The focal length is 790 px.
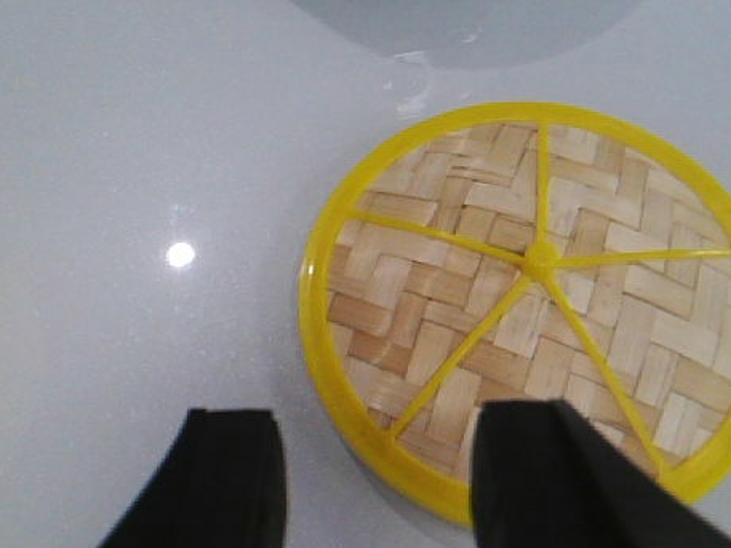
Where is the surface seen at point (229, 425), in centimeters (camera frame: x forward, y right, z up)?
(10.0, -1.7, -1.9)

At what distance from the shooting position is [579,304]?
34.3cm

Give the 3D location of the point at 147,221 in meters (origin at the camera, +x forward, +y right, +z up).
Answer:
(0.419, -0.116, 0.028)

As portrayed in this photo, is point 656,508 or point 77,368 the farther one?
point 77,368

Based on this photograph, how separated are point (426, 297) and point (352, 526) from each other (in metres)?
0.104

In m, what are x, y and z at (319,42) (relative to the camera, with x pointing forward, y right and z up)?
(0.469, -0.028, 0.139)

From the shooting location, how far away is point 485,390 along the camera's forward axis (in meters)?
0.335

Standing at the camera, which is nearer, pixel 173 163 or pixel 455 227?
pixel 455 227

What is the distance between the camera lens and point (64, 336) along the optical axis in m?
0.391

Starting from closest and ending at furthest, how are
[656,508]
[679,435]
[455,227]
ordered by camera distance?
[656,508]
[679,435]
[455,227]

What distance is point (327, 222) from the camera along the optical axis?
0.389m

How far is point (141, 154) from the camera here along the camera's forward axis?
439 mm

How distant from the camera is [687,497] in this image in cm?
32.3

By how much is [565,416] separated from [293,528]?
0.265 metres

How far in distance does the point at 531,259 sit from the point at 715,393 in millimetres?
94

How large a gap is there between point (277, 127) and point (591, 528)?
382 mm

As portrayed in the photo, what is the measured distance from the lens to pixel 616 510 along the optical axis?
8.0cm

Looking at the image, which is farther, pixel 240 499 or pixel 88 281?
pixel 88 281

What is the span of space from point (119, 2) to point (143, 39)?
0.037 meters

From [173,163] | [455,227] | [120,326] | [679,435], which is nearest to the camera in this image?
[679,435]

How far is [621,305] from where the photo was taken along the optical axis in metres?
0.345

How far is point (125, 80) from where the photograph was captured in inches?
18.26

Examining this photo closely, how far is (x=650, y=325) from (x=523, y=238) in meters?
0.065
